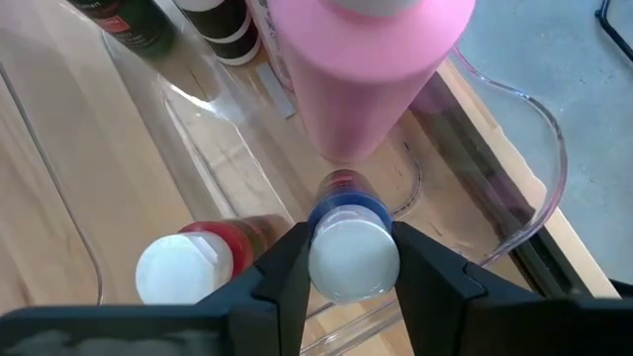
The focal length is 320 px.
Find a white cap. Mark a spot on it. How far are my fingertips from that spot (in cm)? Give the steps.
Where the fingertips would meet: at (354, 232), depth ≈ 10.9 cm
White cap: at (185, 261), depth ≈ 10.4 cm
Ahead = object depth - fingertip depth = 10.4 - 10.9 = -0.5 cm
Right of the fingertips ≈ -5.5 cm
Down from the fingertips ≈ 0.9 cm
Straight-line distance = √(ahead² + right² + down²) = √((-0.5)² + (-5.5)² + 0.9²) = 5.6 cm
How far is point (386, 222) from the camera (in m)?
0.103
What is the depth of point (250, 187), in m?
0.209
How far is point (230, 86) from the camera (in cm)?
21.5
